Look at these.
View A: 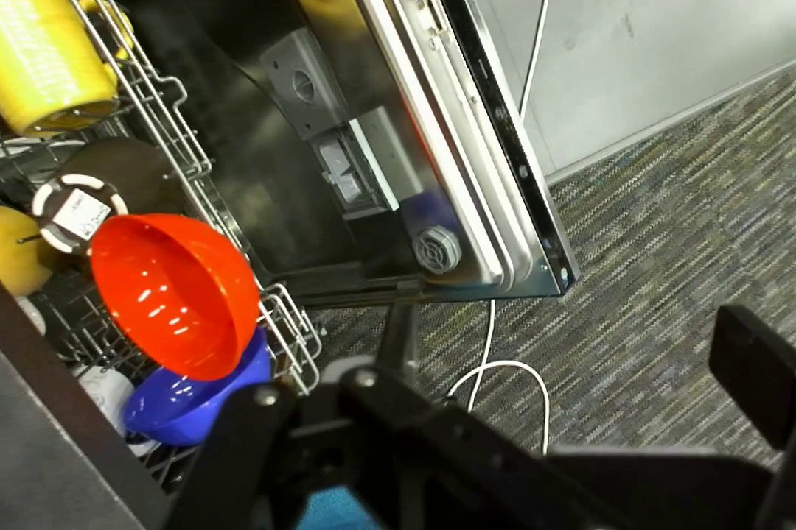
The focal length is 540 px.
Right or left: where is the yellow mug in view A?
left
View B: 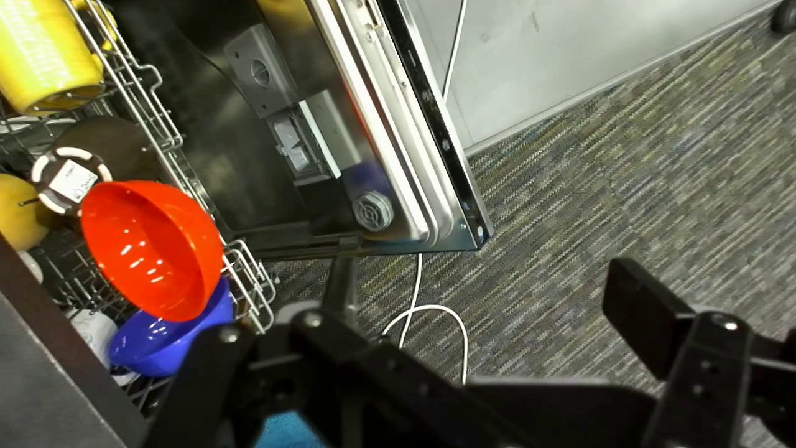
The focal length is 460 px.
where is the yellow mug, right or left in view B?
left
